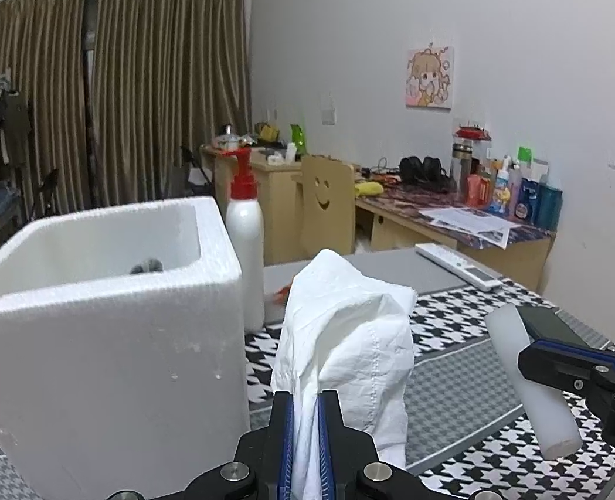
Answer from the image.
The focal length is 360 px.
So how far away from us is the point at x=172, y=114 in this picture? 3.35 m
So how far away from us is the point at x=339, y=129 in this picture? 2.24 m
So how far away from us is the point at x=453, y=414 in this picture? 0.28 m
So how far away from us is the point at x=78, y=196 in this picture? 3.12 m
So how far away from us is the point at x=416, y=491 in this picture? 0.06 m
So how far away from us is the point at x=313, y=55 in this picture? 2.39 m
